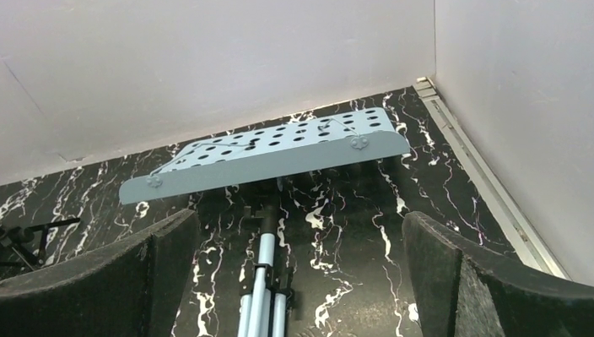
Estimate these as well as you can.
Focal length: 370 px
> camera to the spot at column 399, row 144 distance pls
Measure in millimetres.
460 mm.
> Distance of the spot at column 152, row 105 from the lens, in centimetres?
75.7 cm.
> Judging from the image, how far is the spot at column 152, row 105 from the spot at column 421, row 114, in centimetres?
53.0 cm.
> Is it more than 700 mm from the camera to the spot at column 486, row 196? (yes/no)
No.
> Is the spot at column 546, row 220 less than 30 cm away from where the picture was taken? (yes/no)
No.
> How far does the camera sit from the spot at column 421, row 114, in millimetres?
663 mm.
